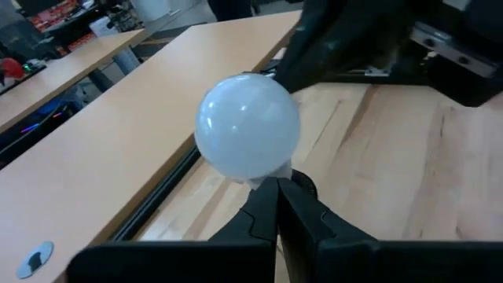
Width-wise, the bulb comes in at 5cm.
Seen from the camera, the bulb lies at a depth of 12cm.
